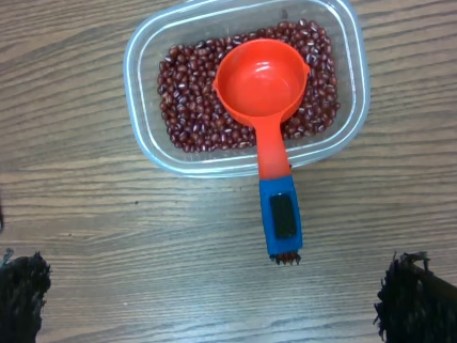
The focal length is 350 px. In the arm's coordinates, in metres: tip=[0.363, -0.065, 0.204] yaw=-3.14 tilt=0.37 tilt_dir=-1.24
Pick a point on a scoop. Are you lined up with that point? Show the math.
Scoop: at (261, 84)
Spot straight below the gripper: (249, 171)
Error right in the picture ≈ 0.009 m
Error up in the picture ≈ 0.071 m
Picture right, in the arm's axes = (cos(yaw), sin(yaw)) = (cos(-3.14), sin(-3.14)) = (-1.000, -0.002)
Picture up, in the arm's axes = (-sin(yaw), cos(yaw)) = (0.002, -1.000)
Move = error right × picture right + error up × picture up = 0.009 × (-1.000, -0.002) + 0.071 × (0.002, -1.000) = (-0.009, -0.071) m
Target = tip + move = (0.363, -0.065) + (-0.009, -0.071) = (0.354, -0.136) m
Length of the move = √((-0.009)² + (-0.071)²) = 0.072 m
Lined up (within 0.02 m)? 0.072 ≥ 0.02, so no
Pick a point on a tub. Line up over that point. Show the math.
Tub: at (350, 97)
Spot straight below the gripper: (249, 171)
Error right in the picture ≈ 0.068 m
Error up in the picture ≈ 0.060 m
Picture right, in the arm's axes = (cos(yaw), sin(yaw)) = (cos(-3.14), sin(-3.14)) = (-1.000, -0.002)
Picture up, in the arm's axes = (-sin(yaw), cos(yaw)) = (0.002, -1.000)
Move = error right × picture right + error up × picture up = 0.068 × (-1.000, -0.002) + 0.060 × (0.002, -1.000) = (-0.068, -0.060) m
Target = tip + move = (0.363, -0.065) + (-0.068, -0.060) = (0.295, -0.125) m
Length of the move = √((-0.068)² + (-0.060)²) = 0.091 m
Lined up already (within 0.02 m)? 0.091 ≥ 0.02, so no
